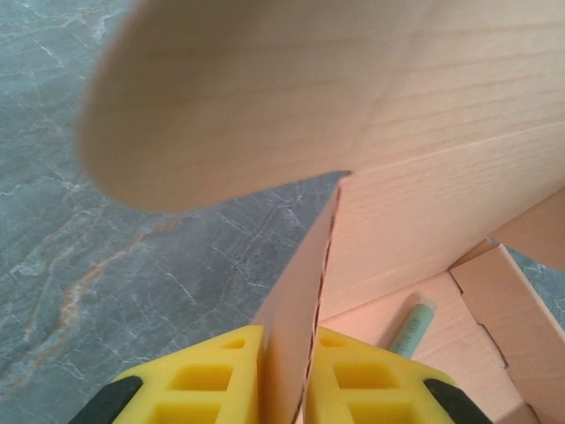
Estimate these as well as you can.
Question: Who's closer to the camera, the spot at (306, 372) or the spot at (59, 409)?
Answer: spot at (306, 372)

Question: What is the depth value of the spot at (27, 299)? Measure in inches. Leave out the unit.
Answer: 6.2

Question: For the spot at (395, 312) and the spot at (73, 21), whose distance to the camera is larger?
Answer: spot at (73, 21)

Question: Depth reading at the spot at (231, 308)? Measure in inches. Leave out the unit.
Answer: 7.1

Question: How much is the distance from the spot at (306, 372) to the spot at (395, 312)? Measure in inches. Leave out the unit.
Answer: 6.0

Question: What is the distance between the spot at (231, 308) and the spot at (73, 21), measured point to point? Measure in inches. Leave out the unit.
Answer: 9.3

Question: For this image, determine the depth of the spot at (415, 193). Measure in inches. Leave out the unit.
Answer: 3.7

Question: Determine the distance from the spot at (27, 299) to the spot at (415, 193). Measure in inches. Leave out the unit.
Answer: 6.7

